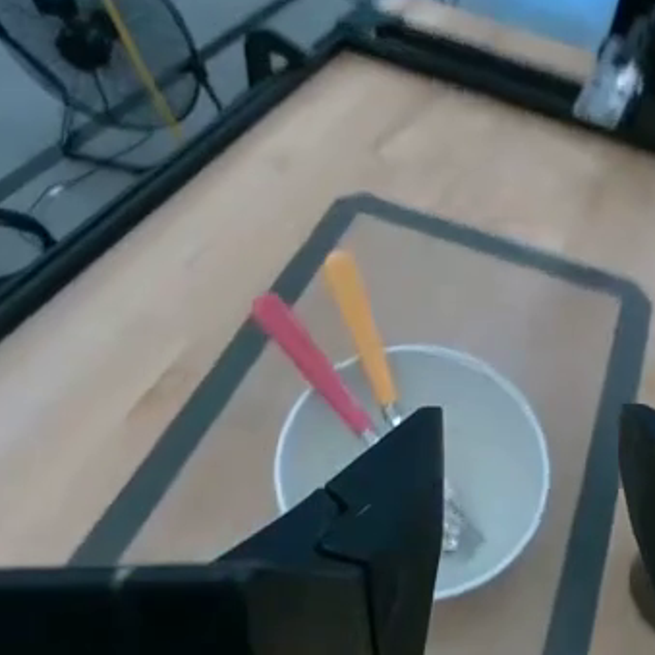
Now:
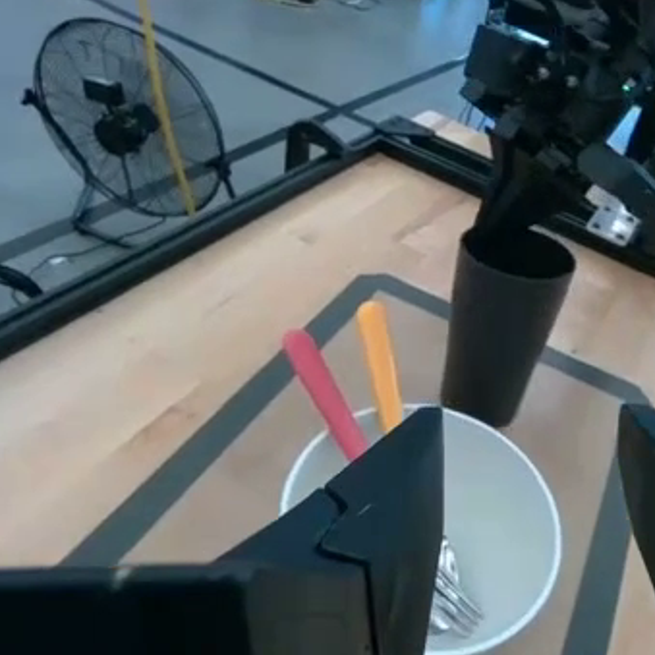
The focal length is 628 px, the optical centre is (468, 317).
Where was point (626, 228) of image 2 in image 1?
[617, 107]
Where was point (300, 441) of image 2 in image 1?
[294, 387]
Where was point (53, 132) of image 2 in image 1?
[16, 54]
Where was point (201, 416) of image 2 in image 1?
[199, 372]
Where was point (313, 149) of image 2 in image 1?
[275, 58]
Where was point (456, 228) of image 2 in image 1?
[435, 128]
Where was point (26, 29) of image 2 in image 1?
out of view
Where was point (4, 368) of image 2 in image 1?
[2, 349]
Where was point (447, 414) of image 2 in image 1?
[432, 350]
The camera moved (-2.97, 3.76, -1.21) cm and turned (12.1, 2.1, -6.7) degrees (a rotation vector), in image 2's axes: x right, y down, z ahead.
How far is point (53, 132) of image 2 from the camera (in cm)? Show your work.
Same point in image 1: (16, 54)
Lens distortion: too large to triangulate
Depth ≈ 173.9 cm
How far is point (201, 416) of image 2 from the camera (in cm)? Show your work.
Same point in image 1: (199, 372)
Lens distortion: small
With the camera's turn undone = (199, 372) rotated by (-12.1, -2.1, 6.7) degrees = (148, 476)
Disparity in y = 476 - 416 = 60 px
Pixels from centre = 476 - 317 = 159 px
Depth = (focal length * move down - pixels from centre * move ahead) / disparity = (628 * 3.76 - 159 * (-1.21)) / 60 = (2361.28 - (-192.39)) / 60 = 2553.67 / 60 = 42.6 cm
